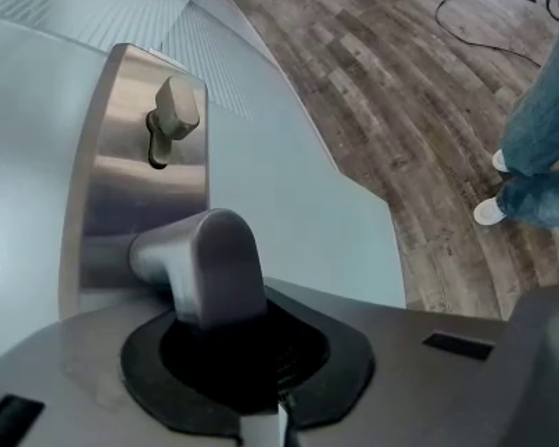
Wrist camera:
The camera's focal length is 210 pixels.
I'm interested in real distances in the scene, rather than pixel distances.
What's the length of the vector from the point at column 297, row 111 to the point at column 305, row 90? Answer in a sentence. I'd say 9.6 in.
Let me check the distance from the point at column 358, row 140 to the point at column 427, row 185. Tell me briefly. Roughly 14.0 in in a straight line.
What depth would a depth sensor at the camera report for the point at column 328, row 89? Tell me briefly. About 38.7 in.
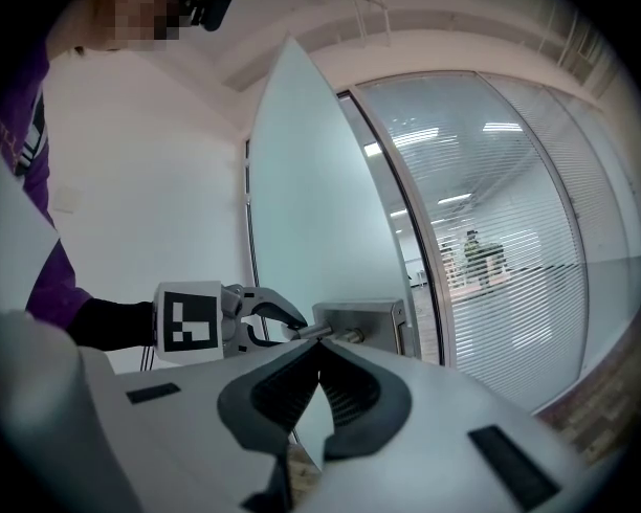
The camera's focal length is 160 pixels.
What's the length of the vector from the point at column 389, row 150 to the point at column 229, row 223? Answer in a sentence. I'd say 37.8 in.
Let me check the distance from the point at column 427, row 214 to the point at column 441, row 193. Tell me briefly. Roughly 5.0 in in a straight line.
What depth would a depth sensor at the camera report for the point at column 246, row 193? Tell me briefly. About 40.2 in.
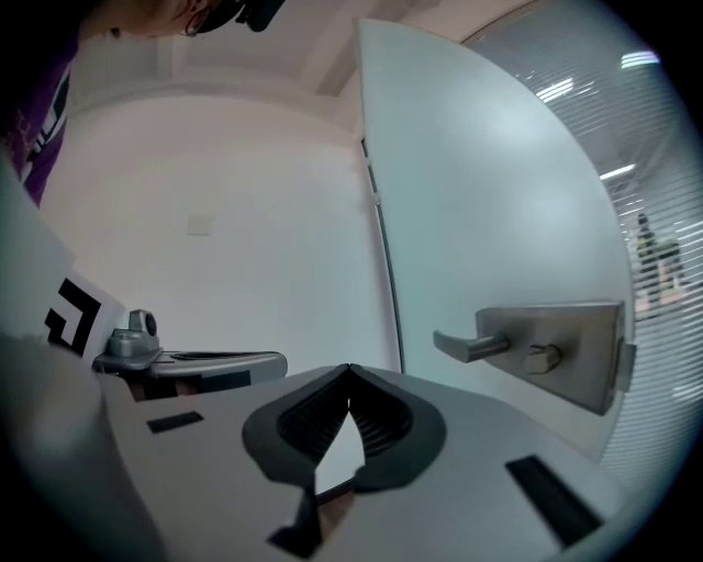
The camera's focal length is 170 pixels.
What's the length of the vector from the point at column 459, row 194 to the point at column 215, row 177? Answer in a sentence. I'd say 40.6 in.
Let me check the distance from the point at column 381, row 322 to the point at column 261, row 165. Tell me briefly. Roughly 39.0 in in a straight line.
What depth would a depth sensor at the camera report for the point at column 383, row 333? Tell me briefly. About 34.4 in.
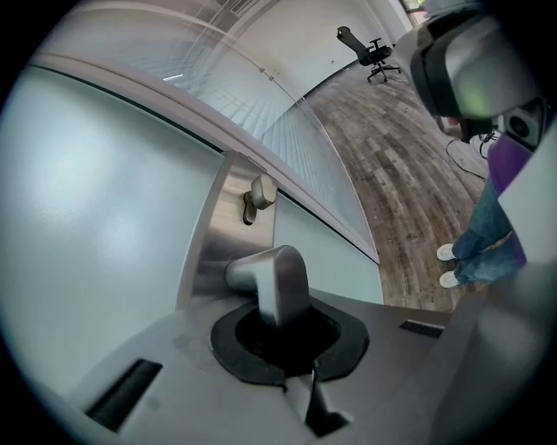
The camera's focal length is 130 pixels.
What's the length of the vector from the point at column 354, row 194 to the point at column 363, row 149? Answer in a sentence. I'd say 22.3 in.
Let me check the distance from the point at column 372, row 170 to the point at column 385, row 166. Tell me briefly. Roughly 4.9 in in a straight line.
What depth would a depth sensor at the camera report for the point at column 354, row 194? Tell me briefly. About 36.7 in.
